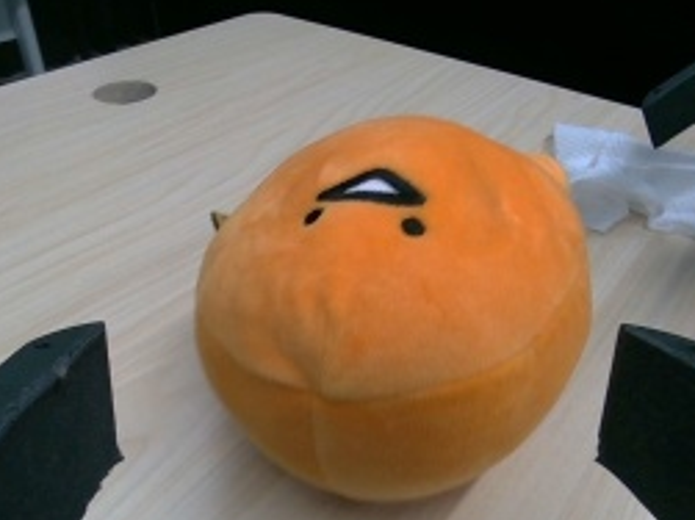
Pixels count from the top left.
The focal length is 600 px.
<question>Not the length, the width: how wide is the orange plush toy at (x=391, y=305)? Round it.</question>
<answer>approximately 11 cm</answer>
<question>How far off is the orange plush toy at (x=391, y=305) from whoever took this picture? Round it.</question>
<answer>approximately 14 cm</answer>
